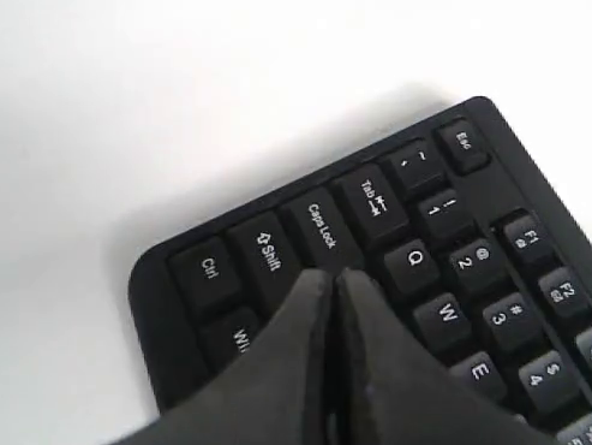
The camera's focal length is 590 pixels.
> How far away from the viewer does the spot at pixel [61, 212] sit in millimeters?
213 mm
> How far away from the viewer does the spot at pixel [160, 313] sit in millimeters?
188 mm
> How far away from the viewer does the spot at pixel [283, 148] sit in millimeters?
222 mm
